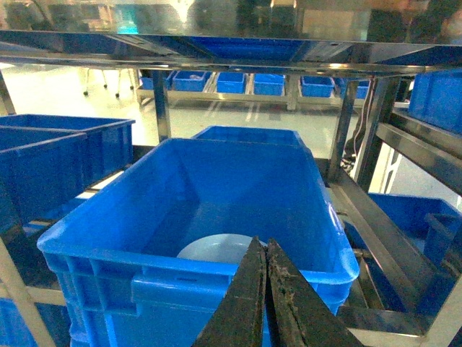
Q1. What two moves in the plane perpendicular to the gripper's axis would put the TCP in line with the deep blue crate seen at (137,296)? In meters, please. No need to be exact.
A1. 0.10 m to the left / 0.16 m down

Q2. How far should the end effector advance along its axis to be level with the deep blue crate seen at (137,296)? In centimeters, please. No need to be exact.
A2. 10 cm

